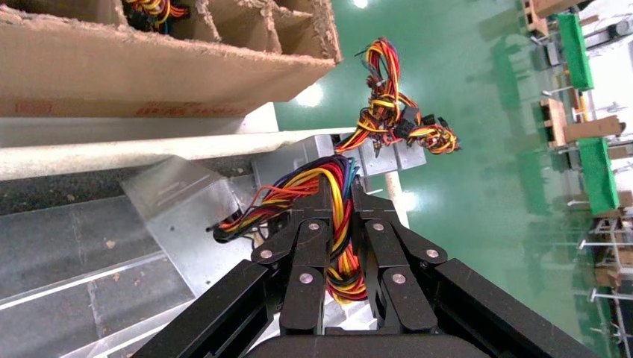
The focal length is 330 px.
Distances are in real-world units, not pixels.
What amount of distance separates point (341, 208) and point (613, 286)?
250.93 inches

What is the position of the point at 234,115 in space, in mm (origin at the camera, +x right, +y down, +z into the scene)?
(-165, -132, 636)

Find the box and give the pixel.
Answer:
[183,209]

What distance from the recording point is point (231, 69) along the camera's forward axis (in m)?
0.392

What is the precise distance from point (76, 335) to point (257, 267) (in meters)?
0.365

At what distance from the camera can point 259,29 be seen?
1.467 feet

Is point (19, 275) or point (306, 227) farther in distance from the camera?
point (19, 275)

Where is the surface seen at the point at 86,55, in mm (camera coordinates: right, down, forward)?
(-213, -117, 297)

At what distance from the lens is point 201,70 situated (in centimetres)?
37.4

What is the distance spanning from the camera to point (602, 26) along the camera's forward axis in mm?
3929

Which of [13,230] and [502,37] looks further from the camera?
[502,37]

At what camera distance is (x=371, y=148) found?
48.2cm

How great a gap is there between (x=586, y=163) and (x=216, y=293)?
5434mm

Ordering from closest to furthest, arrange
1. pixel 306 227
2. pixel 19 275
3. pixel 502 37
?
pixel 306 227 → pixel 19 275 → pixel 502 37

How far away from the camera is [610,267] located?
466.3cm

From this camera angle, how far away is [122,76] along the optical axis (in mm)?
350

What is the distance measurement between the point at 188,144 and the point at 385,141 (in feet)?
0.852

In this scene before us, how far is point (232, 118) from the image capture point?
65.2cm
